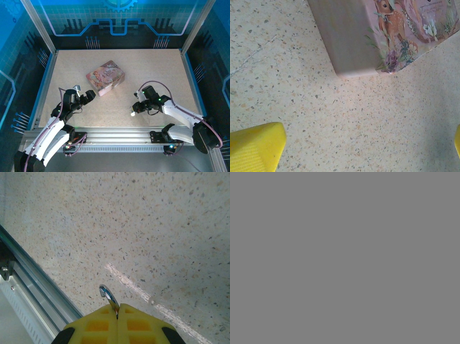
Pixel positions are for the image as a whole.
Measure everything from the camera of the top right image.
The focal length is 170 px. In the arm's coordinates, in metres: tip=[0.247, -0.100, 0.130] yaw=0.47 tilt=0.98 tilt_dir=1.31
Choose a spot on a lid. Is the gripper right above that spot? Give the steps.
Lid: at (402, 8)
Where the gripper would land: (289, 117)
Error right in the image: about 0.083 m
Error up in the image: about 0.122 m
Image right, in the arm's axes = (cos(yaw), sin(yaw)) = (cos(0.47), sin(0.47)) = (0.892, 0.453)
Image up, in the arm's axes = (-sin(yaw), cos(yaw)) = (-0.453, 0.892)
Move = error right * image right + error up * image up = 0.083 * (0.892, 0.453) + 0.122 * (-0.453, 0.892) = (0.019, 0.146) m
Goal = tip + move = (0.247, -0.100) + (0.019, 0.146) = (0.266, 0.046) m
Distance to move = sqrt(0.019^2 + 0.146^2) = 0.147 m
Lined up (within 0.02 m)? 0.147 >= 0.02, so no
